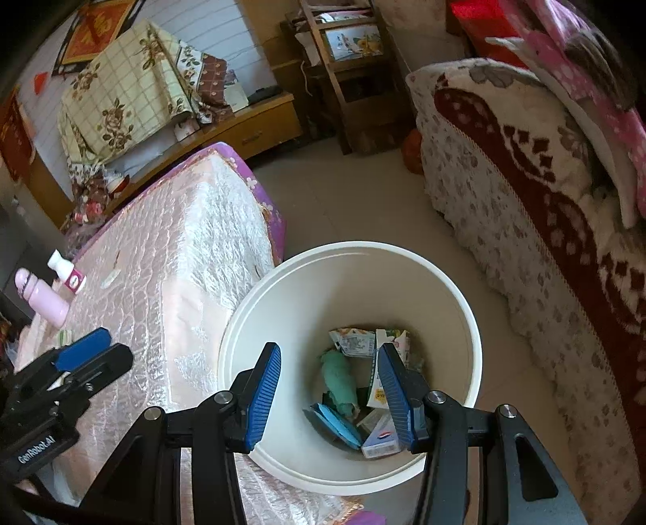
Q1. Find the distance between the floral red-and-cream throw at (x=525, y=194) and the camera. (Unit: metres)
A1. 0.274

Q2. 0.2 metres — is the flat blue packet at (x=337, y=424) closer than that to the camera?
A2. no

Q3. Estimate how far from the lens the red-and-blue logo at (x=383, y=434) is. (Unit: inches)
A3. 10.7

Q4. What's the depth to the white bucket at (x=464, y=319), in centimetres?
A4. 20.5

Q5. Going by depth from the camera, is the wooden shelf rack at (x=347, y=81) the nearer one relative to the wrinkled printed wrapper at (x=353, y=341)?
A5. no

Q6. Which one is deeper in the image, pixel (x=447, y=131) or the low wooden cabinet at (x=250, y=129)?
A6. low wooden cabinet at (x=250, y=129)

